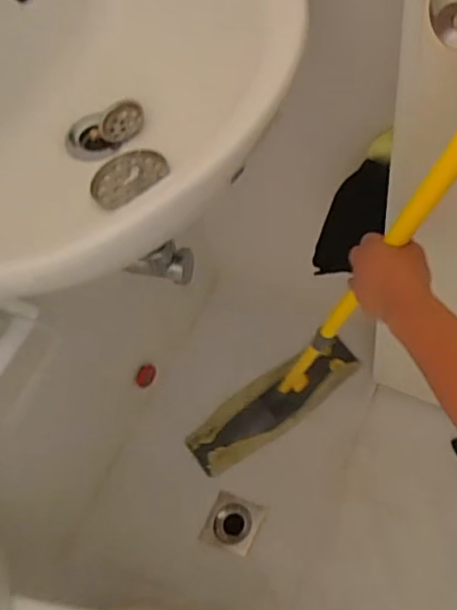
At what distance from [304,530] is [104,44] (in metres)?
0.918

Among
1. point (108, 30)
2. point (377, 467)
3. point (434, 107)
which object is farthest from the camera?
point (377, 467)

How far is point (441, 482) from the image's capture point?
110.9 cm

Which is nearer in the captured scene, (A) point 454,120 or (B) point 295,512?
(A) point 454,120

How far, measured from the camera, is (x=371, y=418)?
1.182 m

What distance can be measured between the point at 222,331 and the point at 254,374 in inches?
4.77

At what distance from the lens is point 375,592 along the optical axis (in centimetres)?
105.2

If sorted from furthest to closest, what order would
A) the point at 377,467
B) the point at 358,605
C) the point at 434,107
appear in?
the point at 377,467
the point at 358,605
the point at 434,107

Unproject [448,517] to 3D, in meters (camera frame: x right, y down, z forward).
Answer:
(0.435, 0.421, 1.082)

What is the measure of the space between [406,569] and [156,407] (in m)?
0.599

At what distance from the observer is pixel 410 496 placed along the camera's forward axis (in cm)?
111.6

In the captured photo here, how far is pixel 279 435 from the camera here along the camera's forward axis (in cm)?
119.4

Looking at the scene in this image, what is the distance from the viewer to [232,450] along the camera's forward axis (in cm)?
119.3

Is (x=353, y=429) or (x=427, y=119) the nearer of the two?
(x=427, y=119)

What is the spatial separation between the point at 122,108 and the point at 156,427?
802 mm

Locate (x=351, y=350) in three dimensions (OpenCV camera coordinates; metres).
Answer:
(0.269, 0.097, 1.214)

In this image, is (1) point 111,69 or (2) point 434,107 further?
(1) point 111,69

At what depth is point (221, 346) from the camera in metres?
1.309

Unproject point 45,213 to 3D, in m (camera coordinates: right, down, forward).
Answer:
(-0.178, -0.093, 0.630)

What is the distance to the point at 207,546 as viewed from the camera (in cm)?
113.7

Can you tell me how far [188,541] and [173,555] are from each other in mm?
35

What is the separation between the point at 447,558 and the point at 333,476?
10.53 inches

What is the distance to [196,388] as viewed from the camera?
50.87 inches
